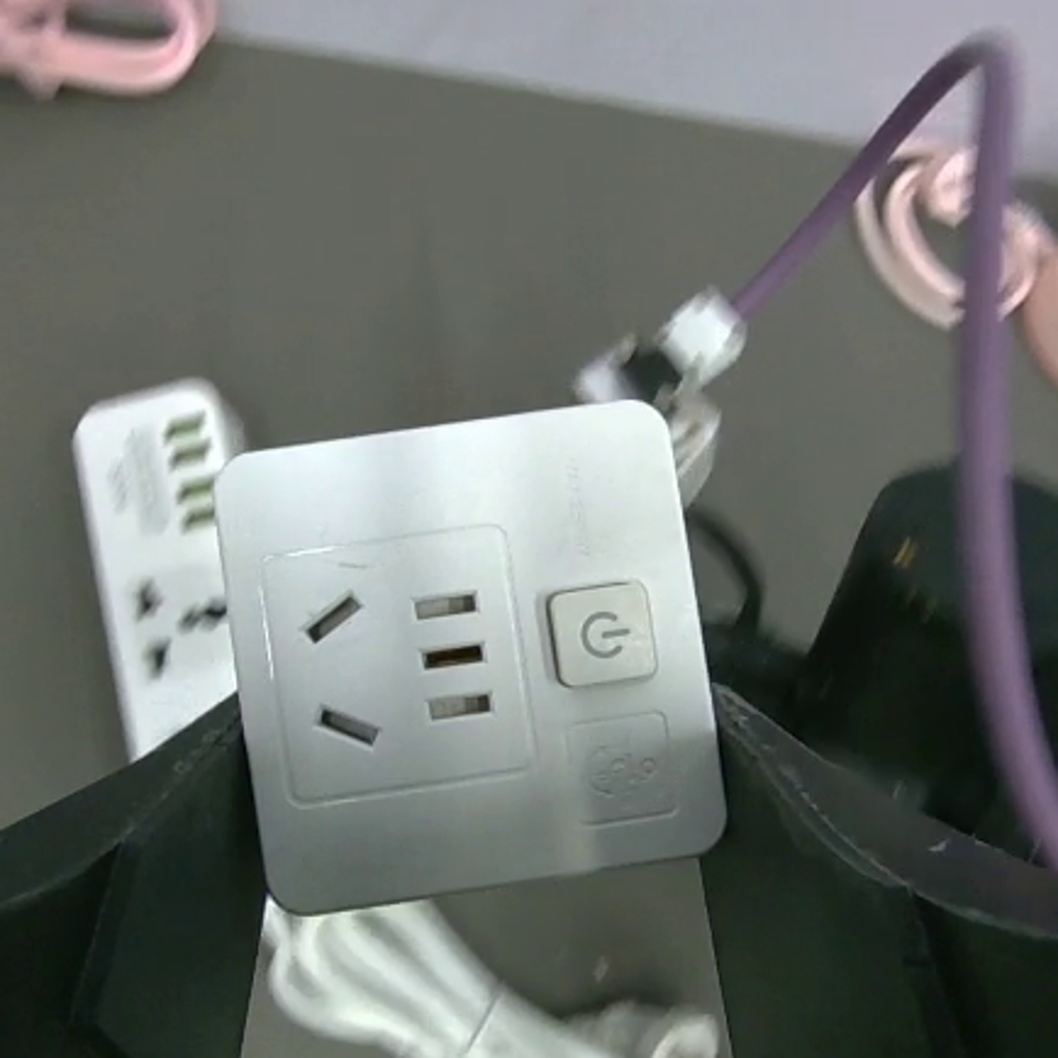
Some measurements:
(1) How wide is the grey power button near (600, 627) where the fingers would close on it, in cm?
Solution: About 1.2 centimeters across.
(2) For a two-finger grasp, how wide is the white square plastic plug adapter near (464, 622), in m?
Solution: Something like 0.058 meters.
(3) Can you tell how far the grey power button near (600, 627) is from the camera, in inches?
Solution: It's roughly 4.6 inches from the lens.
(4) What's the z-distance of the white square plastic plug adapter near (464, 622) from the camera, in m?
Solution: Maybe 0.118 meters.
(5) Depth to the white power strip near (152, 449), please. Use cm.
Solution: That's 32.1 centimeters.
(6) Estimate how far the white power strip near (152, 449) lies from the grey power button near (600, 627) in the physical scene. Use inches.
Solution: About 9.6 inches apart.
